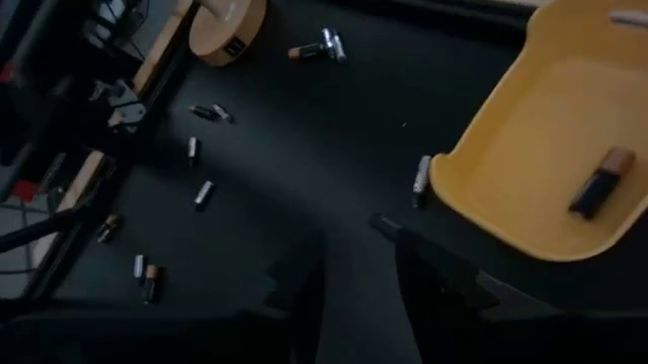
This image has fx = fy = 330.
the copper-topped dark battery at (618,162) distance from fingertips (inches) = 7.8
